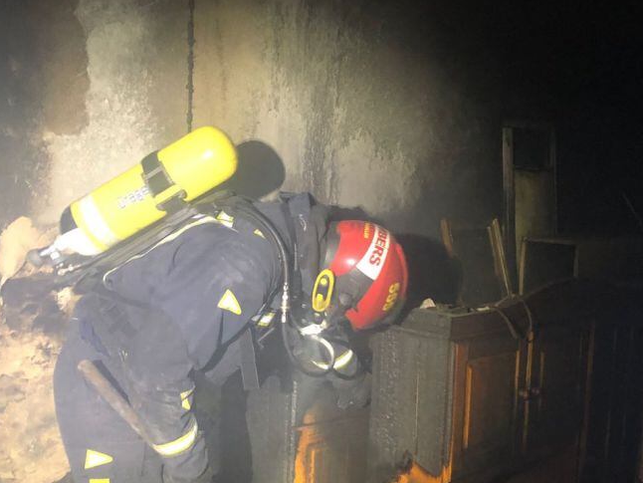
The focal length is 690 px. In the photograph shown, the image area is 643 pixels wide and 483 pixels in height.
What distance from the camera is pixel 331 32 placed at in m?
4.59

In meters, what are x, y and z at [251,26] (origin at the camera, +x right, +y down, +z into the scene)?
(-0.42, -1.31, 4.19)

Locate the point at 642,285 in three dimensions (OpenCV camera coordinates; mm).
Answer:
(2288, 312, 4834)

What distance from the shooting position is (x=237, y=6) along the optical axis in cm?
414

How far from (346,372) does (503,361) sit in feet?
2.73

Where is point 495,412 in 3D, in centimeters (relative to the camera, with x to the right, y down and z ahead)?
(92, 91, 360)

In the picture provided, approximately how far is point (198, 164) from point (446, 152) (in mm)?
2797

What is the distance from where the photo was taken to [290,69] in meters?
4.37

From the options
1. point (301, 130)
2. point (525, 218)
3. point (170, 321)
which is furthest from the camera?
point (525, 218)

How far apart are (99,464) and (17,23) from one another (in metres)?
2.21

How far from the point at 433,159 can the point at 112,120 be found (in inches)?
98.9

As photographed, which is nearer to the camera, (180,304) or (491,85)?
(180,304)

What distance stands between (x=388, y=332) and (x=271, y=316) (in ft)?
2.23

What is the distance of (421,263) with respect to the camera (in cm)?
494

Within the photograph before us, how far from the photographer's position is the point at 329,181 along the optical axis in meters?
4.61

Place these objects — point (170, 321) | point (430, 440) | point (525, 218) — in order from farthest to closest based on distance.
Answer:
point (525, 218)
point (430, 440)
point (170, 321)

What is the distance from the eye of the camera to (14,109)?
355 cm

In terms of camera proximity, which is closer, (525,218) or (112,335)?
(112,335)

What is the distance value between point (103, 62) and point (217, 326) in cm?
174

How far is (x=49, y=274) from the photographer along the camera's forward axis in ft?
11.9

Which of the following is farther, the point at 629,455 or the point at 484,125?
the point at 484,125

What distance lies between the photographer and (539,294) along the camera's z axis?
384 cm

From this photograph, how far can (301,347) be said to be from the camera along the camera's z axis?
3294 millimetres
